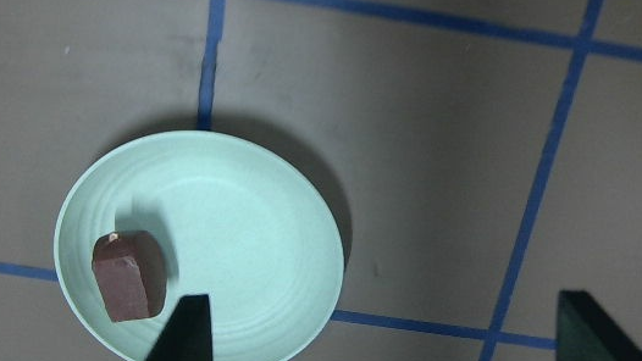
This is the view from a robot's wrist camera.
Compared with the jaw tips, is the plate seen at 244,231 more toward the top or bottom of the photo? The plate seen at 244,231 is closer to the top edge than the jaw tips.
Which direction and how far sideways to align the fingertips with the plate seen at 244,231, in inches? About 3.1 inches to the left, I think.
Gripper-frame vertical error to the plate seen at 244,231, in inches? It's 2.3 inches down in the gripper's frame.
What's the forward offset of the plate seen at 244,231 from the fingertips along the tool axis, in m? Roughly 0.241 meters ahead of the tips.
